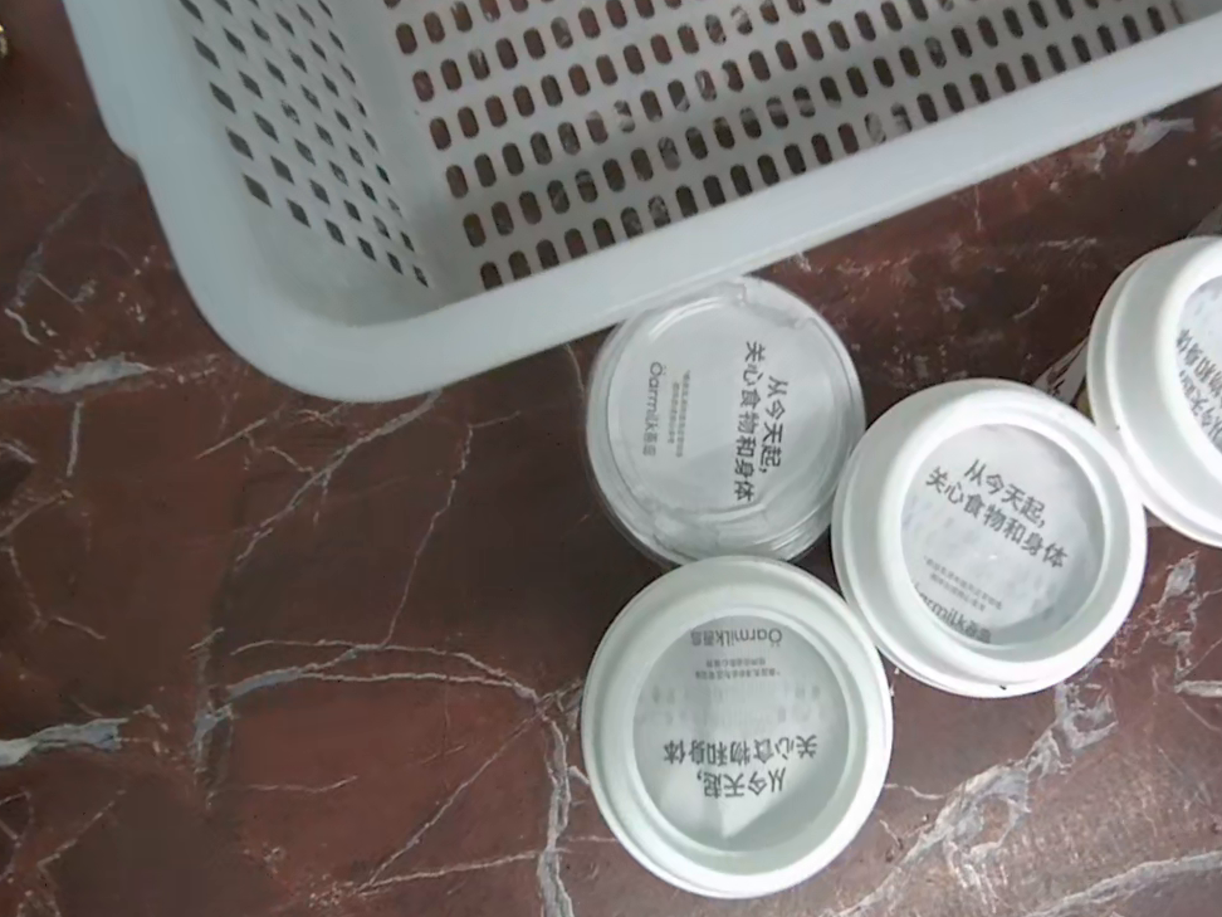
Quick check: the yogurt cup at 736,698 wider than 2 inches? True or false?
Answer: True.
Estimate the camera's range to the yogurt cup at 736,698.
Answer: Maybe 7.7 inches.
